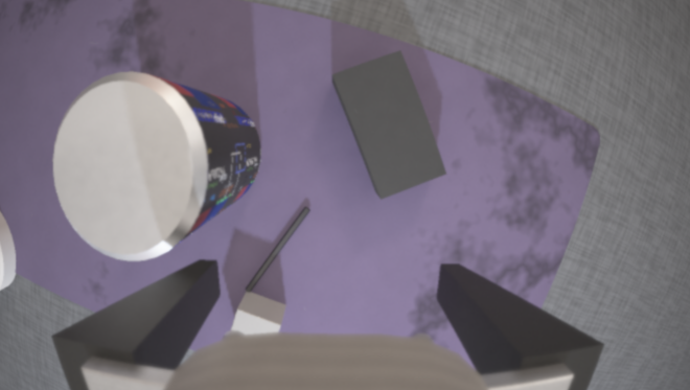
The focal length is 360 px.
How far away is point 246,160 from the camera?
0.18m

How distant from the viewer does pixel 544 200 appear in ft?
0.78

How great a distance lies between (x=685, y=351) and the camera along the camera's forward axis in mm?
280

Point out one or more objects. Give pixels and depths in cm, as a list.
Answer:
- cube (258,315): 21.5 cm
- can (150,162): 11.6 cm
- block (389,123): 20.0 cm

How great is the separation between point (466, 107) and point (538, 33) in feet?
0.28

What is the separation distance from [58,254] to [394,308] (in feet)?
0.90

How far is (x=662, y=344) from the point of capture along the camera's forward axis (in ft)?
0.90

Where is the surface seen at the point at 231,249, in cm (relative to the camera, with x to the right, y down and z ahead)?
(-7.6, 3.6, 23.5)

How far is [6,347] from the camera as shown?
24.6cm

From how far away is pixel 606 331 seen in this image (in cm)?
26.3

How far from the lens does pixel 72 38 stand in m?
0.20

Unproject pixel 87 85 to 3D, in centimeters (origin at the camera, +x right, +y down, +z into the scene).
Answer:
(-18.7, -8.4, 21.2)

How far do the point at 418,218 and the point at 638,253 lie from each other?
0.722ft

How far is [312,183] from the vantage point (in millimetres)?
230

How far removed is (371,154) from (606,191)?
0.657 feet
